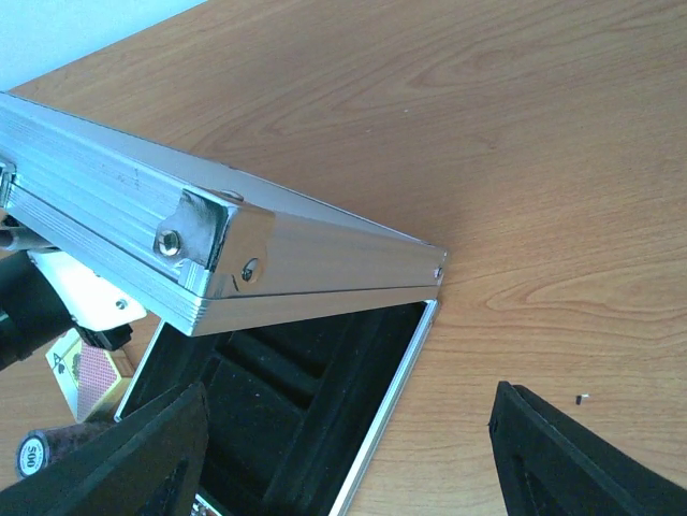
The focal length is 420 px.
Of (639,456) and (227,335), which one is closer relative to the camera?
(639,456)

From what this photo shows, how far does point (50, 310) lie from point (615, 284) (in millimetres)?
345

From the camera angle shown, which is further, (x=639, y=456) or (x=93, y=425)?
(x=93, y=425)

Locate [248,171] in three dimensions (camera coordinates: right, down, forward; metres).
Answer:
(-0.092, -0.082, 0.403)

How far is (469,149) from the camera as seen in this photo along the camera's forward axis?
1.067 ft

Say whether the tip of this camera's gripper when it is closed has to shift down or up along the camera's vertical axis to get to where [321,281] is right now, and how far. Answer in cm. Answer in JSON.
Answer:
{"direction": "up", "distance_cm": 2.5}

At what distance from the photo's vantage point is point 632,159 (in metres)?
0.28

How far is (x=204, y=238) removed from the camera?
0.10 meters

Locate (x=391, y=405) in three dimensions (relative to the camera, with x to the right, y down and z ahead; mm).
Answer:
(33, 104, 294)

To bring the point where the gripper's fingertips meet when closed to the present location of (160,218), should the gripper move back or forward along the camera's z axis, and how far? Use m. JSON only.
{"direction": "forward", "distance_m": 0.019}

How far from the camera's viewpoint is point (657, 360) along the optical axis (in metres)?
0.25

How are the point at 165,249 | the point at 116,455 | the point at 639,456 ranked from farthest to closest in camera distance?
the point at 639,456 → the point at 165,249 → the point at 116,455

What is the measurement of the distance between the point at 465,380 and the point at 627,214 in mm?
153

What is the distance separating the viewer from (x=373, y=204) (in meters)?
0.34

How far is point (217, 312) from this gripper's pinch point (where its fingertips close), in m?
0.04

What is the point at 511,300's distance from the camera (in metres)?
0.29

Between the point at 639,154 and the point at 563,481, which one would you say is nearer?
the point at 563,481

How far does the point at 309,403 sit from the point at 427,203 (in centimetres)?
17.7

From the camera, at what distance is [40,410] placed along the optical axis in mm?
433

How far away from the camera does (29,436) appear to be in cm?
33.6

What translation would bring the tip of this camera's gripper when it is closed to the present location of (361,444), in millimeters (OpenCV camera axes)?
(11, 96, 195)

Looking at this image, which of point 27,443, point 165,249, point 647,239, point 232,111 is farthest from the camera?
point 232,111

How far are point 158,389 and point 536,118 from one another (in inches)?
14.76

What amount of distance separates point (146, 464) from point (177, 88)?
485 millimetres

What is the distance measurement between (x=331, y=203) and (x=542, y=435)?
0.30m

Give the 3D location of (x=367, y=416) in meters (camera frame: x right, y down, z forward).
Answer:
(0.016, 0.111, 0.293)

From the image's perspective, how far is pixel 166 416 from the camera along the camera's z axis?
2.96 inches
